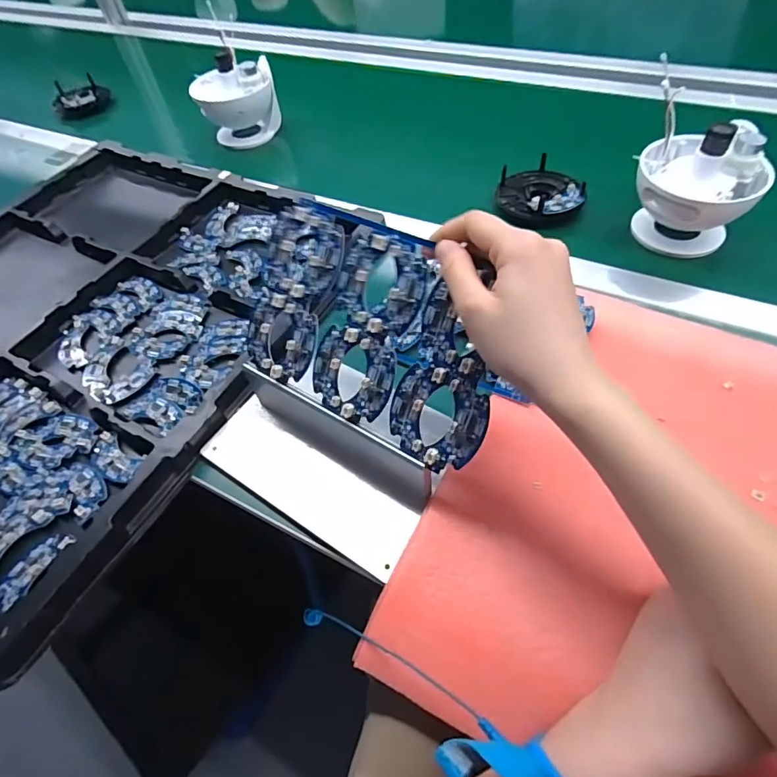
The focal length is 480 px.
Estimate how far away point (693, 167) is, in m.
0.449
